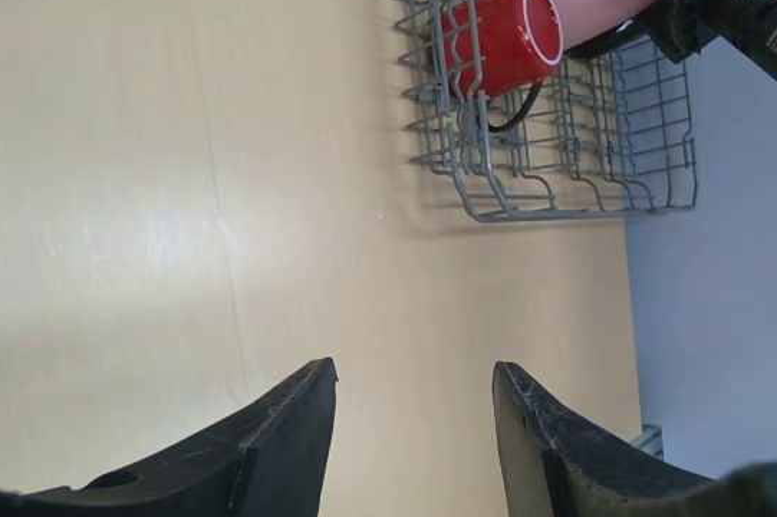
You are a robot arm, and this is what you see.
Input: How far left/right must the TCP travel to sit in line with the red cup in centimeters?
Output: right by 7.6
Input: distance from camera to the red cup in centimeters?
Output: 45.6
